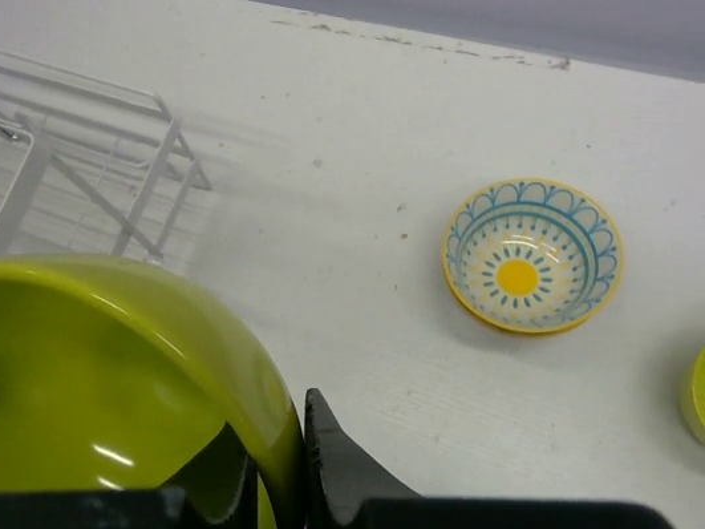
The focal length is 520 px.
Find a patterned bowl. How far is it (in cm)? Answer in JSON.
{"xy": [531, 255], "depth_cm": 41.7}
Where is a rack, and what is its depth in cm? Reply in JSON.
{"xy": [28, 160], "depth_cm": 24.9}
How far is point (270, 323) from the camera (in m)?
0.462
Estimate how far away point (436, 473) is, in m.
0.413
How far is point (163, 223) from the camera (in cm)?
49.9
